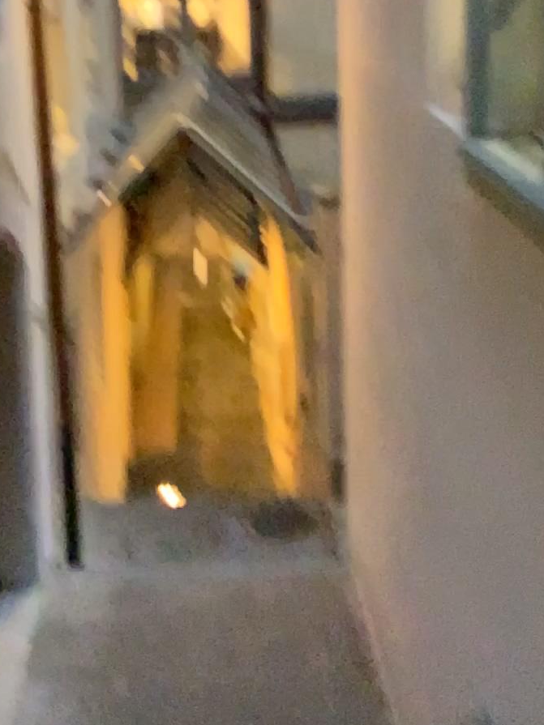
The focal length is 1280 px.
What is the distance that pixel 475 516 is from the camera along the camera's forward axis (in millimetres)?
3722

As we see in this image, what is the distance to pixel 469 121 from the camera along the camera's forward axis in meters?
3.60

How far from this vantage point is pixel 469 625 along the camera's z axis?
387cm

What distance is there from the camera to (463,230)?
3613 mm

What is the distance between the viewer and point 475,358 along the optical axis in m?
3.60
